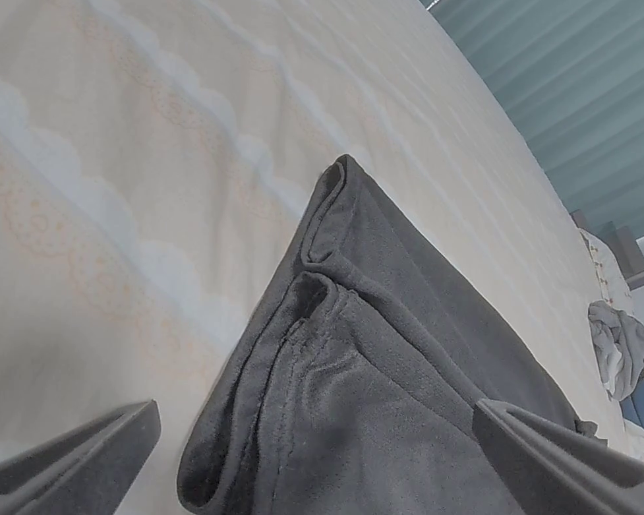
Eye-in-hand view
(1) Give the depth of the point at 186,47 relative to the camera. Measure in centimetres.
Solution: 15.0 centimetres
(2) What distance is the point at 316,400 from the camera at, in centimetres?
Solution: 12.8 centimetres
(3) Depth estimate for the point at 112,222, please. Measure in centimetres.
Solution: 9.9 centimetres
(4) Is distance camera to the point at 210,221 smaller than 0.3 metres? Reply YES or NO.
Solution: YES
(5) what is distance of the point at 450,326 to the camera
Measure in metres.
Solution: 0.210 metres
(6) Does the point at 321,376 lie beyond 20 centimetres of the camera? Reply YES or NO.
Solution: NO
